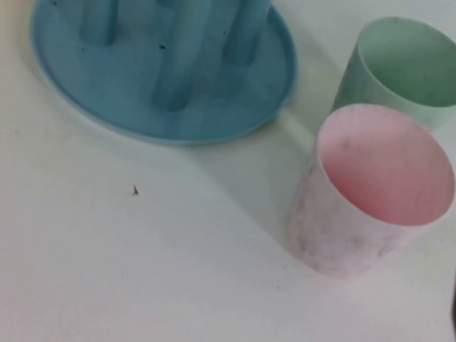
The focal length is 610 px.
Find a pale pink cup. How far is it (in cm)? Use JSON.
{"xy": [377, 185], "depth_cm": 37.5}
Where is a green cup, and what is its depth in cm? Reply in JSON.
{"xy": [406, 68], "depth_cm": 42.3}
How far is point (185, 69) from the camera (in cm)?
38.2
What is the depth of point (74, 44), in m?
0.420
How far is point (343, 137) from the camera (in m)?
0.354
